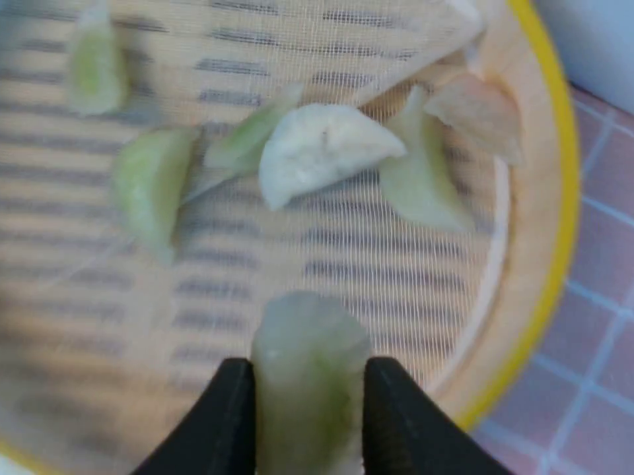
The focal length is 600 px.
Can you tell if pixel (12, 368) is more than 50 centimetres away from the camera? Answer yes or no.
no
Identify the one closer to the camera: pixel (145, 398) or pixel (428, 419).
pixel (428, 419)
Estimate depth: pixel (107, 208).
24.5 centimetres
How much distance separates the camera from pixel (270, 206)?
24.8 centimetres
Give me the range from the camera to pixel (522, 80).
24.1 centimetres
